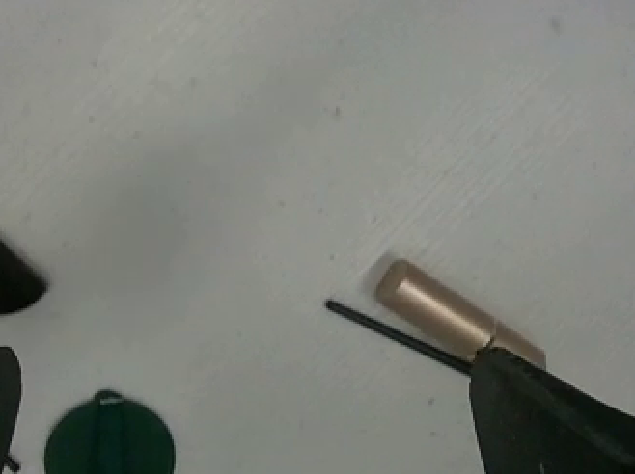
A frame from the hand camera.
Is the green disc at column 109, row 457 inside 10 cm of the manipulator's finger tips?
No.
